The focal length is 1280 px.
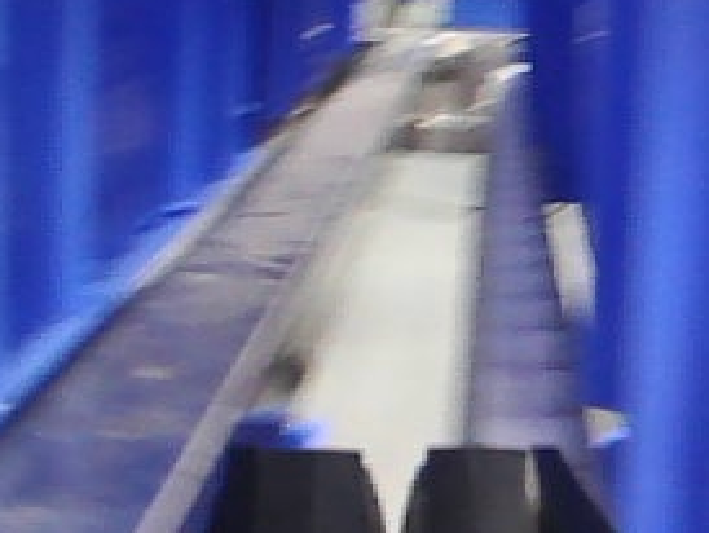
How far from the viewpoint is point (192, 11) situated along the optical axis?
479 mm

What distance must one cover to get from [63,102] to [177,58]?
14.2 cm

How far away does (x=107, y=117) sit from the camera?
0.378 meters

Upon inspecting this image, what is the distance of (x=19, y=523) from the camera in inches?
10.00

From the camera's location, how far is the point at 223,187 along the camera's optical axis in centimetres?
53.8

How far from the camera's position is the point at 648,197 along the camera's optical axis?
19.5cm

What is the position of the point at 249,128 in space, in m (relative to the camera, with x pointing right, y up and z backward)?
(-0.052, 0.068, -0.623)

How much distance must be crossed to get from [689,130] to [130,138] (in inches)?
10.20

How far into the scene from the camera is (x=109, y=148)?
0.386 m

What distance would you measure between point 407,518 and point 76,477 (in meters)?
0.182

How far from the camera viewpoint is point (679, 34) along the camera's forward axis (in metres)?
0.185

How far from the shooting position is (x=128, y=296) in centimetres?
37.4

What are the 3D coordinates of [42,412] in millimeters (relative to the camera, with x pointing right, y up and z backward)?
(-72, -34, -298)

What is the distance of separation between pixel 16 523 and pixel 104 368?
7.3cm

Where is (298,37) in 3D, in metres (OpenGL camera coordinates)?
(-0.034, 0.136, -0.750)

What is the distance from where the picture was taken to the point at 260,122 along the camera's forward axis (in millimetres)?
658

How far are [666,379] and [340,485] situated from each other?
0.103 metres

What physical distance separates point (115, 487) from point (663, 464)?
12.0cm
